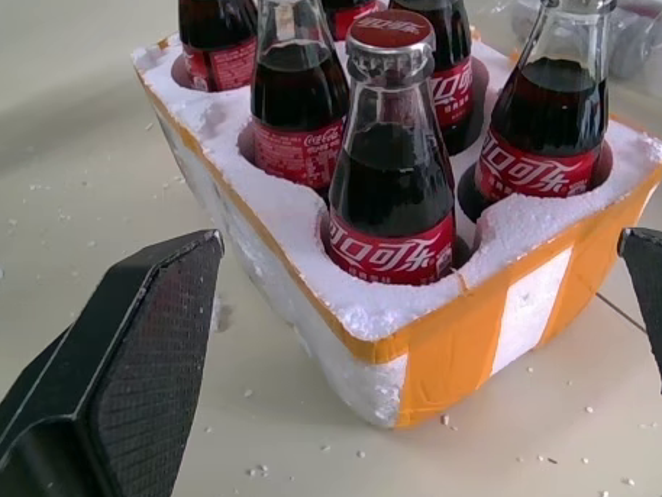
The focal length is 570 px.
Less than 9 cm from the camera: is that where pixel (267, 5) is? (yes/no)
No.
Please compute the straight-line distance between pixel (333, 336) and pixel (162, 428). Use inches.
5.8 in
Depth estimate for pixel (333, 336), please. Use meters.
I'd estimate 0.220 m.
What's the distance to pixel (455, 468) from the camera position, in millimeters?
258 mm or so.
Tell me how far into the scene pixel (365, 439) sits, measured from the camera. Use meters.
0.270 m or so.
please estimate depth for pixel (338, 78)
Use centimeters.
Roughly 24.8 cm.
